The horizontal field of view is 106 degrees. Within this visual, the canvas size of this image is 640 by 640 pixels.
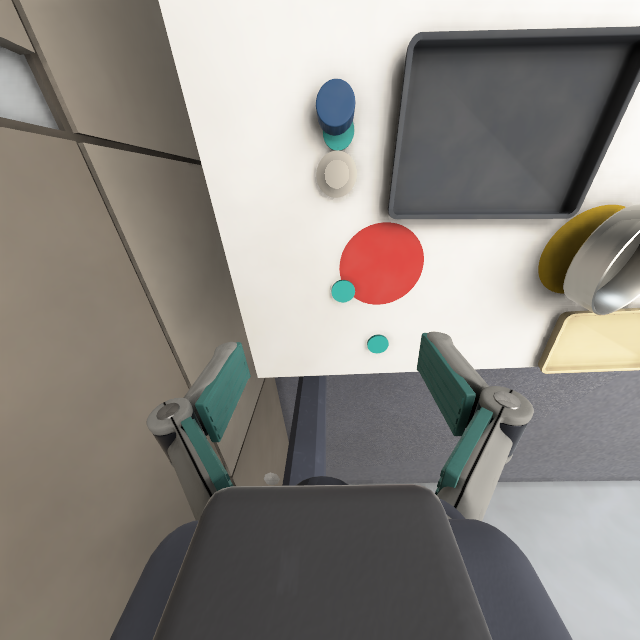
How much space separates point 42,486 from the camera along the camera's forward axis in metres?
0.290

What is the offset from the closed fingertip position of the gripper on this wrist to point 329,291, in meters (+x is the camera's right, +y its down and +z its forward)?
(0.007, -0.059, 0.195)

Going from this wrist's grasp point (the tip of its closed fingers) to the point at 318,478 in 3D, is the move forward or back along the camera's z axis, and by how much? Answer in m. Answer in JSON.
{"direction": "back", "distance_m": 0.099}

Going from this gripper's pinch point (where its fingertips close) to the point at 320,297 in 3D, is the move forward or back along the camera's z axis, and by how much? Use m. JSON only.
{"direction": "forward", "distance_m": 0.200}

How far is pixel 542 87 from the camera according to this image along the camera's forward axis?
0.223m

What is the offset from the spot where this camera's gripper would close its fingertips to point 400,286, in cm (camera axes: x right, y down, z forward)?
(10.2, -6.5, 18.7)

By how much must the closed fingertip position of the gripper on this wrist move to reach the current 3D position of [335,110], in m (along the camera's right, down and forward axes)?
(0.008, -0.211, 0.084)

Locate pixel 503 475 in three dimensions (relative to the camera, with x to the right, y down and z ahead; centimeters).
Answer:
(136.5, 115.7, 177.9)

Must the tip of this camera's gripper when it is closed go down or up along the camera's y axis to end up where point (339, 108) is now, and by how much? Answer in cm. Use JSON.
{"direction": "up", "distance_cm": 21.3}

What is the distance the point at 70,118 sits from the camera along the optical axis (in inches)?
13.69

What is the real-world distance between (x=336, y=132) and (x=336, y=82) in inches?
1.38

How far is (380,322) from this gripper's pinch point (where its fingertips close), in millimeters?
232

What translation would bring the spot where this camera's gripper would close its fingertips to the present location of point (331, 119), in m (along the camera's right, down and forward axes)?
(0.005, -0.205, 0.087)

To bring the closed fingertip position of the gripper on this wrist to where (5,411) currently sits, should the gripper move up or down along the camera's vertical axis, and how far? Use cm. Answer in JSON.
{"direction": "down", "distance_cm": 8.1}

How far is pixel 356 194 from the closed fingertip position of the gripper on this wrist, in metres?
0.216

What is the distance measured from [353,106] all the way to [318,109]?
0.105ft

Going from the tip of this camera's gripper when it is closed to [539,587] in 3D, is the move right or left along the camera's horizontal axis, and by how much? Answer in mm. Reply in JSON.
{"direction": "right", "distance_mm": 28}

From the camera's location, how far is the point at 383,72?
0.734 ft

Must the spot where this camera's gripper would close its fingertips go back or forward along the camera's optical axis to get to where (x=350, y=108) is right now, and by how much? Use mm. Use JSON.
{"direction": "forward", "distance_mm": 83}
